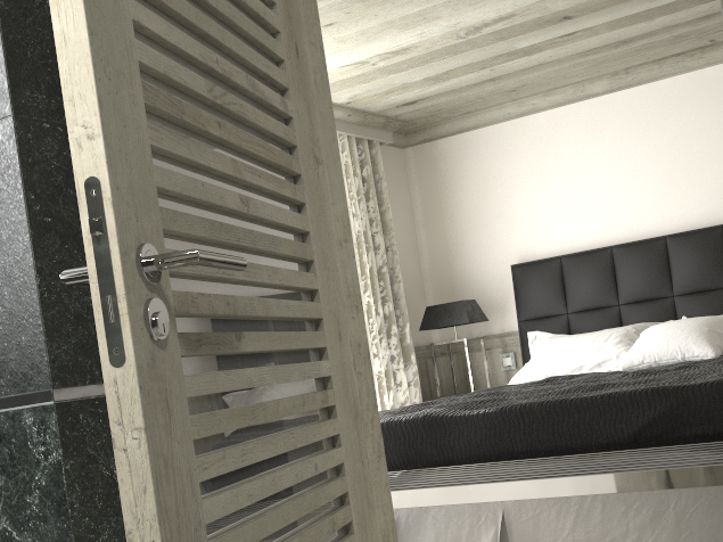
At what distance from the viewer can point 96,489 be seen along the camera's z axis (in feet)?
6.91

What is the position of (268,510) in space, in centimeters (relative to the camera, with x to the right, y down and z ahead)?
(-17, 44, 185)

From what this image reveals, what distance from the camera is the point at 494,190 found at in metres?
7.44

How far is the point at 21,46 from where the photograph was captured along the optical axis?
2175 mm

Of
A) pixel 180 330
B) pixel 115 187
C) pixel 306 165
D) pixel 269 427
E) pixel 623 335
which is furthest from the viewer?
pixel 623 335

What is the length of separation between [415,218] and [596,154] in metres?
1.58

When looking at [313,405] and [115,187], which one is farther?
[313,405]

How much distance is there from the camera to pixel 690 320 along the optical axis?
5.73 meters

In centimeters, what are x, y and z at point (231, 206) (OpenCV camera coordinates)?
(-23, -12, 188)

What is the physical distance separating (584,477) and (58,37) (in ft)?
7.69

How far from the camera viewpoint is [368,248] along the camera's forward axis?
7.07 metres

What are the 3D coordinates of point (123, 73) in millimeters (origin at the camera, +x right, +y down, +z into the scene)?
(-346, -292, 1574)

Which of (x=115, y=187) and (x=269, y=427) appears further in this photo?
(x=269, y=427)

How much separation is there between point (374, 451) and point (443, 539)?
6.36ft

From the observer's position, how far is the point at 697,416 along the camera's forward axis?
12.0ft

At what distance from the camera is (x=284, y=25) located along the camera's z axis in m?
2.38

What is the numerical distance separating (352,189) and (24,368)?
502 cm

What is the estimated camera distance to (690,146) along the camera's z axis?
21.5 feet

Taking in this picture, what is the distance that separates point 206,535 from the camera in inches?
61.2

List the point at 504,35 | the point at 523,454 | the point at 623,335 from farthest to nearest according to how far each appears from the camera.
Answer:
the point at 623,335
the point at 504,35
the point at 523,454

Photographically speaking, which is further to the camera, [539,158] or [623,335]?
[539,158]

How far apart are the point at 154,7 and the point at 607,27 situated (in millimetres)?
4470

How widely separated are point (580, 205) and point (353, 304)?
189 inches
